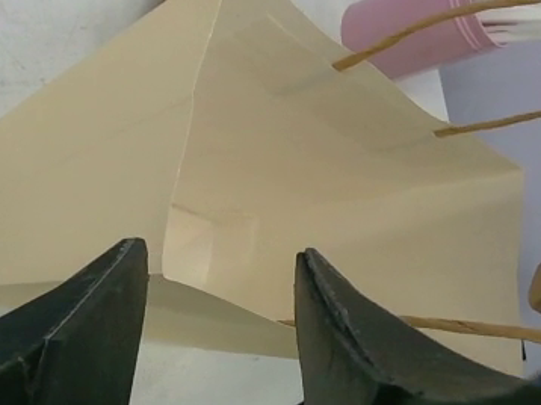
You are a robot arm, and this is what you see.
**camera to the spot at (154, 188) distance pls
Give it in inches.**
8 in

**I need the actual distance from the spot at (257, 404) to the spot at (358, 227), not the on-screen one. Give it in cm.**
21 cm

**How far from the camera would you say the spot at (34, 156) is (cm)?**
29 cm

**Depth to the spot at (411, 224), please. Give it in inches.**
15 in

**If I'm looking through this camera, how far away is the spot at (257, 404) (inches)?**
21 in

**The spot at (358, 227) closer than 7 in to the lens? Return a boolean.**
False

